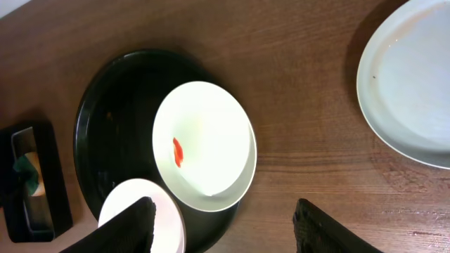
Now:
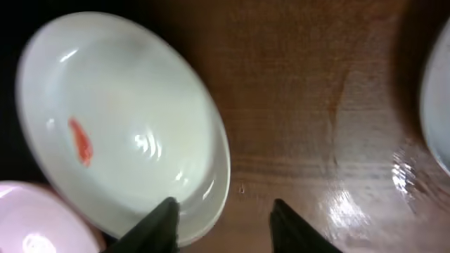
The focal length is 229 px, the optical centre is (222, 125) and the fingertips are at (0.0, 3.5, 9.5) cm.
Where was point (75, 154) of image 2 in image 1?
[174, 160]
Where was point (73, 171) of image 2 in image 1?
[172, 169]
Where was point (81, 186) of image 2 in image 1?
[176, 178]
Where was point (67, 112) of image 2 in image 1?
[172, 135]
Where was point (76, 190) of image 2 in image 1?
[173, 181]
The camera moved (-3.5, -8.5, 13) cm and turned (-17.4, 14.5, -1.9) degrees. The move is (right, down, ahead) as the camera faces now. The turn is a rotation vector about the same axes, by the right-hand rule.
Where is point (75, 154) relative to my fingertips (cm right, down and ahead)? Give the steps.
In image 1: (174, 160)
Lens distortion: small
Corrected for the turn = (174, 160) rotated by (17.4, -14.5, 1.9) degrees = (108, 87)
Disparity in y = 87 − 154 = -67 px
Pixels from centre = 87 − 125 = -38 px
Depth = (focal length × move down − pixels from centre × move ahead) / disparity = (229 × (-8.5) − (-38) × 13) / (-67) = (-1946.5 − (-494)) / (-67) = -1452.5 / (-67) = 21.7 cm
Right of the camera ≈ -14.1 cm
Down from the camera ≈ 2.8 cm
Offset = (right, down, depth) − fingertips = (-14.1, 2.8, 21.7) − (0.0, 3.5, 9.5) = (-14.1, -0.7, 12.2) cm
Would the fingertips close on that exact spot? no
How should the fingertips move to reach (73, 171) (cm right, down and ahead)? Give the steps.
In image 1: (172, 169)
Lens distortion: small
Corrected for the turn = (172, 169) rotated by (17.4, -14.5, 1.9) degrees = (106, 96)
Disparity in y = 96 − 171 = -75 px
Pixels from centre = 96 − 125 = -29 px
Depth = (focal length × move down − pixels from centre × move ahead) / disparity = (229 × (-8.5) − (-29) × 13) / (-75) = (-1946.5 − (-377)) / (-75) = -1569.5 / (-75) = 20.9 cm
Right of the camera ≈ -13.8 cm
Down from the camera ≈ 4.2 cm
Offset = (right, down, depth) − fingertips = (-13.8, 4.2, 20.9) − (0.0, 3.5, 9.5) = (-13.8, 0.7, 11.4) cm
Would the fingertips close on that exact spot? no
